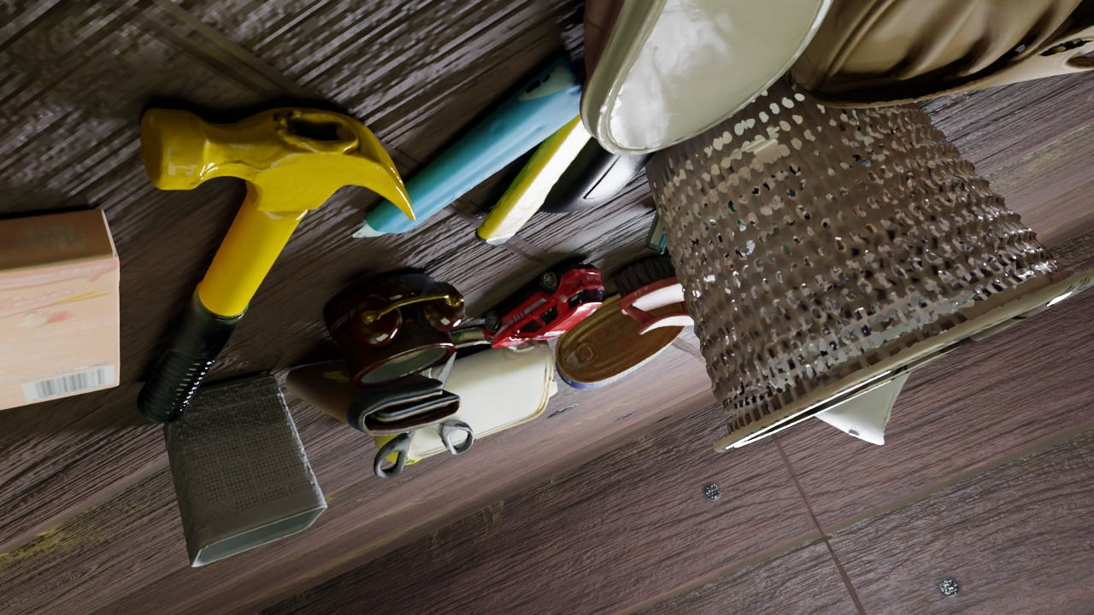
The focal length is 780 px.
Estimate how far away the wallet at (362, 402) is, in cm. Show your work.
Edge pixels: (286, 383), (457, 411)
True size parallel to the image plane ~ 13.3 cm
Apparent size = sqrt((457 - 286)**2 + (411 - 383)**2) = 173 px
Distance from the camera = focal length * true size / apparent size = 780 * 13.3 / 173 = 60.0 cm
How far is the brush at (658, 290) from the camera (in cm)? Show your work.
Edge pixels: (642, 257), (664, 328)
True size parallel to the image plane ~ 7.1 cm
Apparent size = sqrt((664 - 642)**2 + (328 - 257)**2) = 74 px
Distance from the camera = focal length * true size / apparent size = 780 * 7.1 / 74 = 74.8 cm
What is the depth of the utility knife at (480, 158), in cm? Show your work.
Edge pixels: (356, 237), (575, 74)
True size parallel to the image plane ~ 14.2 cm
Apparent size = sqrt((575 - 356)**2 + (237 - 74)**2) = 273 px
Distance from the camera = focal length * true size / apparent size = 780 * 14.2 / 273 = 40.6 cm
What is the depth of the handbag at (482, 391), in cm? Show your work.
Edge pixels: (412, 442), (557, 389)
True size parallel to the image plane ~ 15.3 cm
Apparent size = sqrt((557 - 412)**2 + (442 - 389)**2) = 154 px
Distance from the camera = focal length * true size / apparent size = 780 * 15.3 / 154 = 77.5 cm
